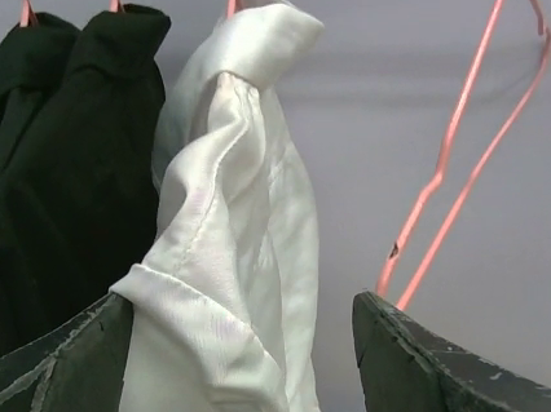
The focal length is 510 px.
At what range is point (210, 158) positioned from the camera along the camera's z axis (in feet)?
0.563

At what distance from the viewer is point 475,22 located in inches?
18.55

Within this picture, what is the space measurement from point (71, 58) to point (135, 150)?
0.058 m

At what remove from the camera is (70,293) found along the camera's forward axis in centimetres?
18.9

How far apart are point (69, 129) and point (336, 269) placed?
0.399 meters

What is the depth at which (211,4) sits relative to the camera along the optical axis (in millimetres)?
481

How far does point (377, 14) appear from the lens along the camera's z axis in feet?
1.557

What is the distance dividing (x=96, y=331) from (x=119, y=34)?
0.620ft

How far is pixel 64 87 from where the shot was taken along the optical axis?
0.223m

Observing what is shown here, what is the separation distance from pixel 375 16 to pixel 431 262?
259mm

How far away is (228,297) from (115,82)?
160 mm

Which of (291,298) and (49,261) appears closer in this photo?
(49,261)

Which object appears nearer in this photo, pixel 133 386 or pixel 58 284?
pixel 133 386

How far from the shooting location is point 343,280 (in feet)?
1.853

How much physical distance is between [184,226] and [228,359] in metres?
0.041

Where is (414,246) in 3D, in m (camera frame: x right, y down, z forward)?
(0.148, 0.044, 0.550)

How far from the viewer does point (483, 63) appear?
48.3cm

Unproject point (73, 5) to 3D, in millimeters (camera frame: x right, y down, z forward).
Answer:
(-198, -196, 492)

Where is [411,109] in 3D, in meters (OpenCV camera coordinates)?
(0.130, -0.092, 0.502)

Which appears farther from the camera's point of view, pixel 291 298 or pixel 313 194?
pixel 313 194

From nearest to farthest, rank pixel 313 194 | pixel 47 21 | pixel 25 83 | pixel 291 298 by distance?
1. pixel 25 83
2. pixel 47 21
3. pixel 291 298
4. pixel 313 194

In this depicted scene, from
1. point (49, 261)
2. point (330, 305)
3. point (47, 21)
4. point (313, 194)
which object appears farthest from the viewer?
point (330, 305)

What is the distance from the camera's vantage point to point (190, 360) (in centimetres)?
13.5
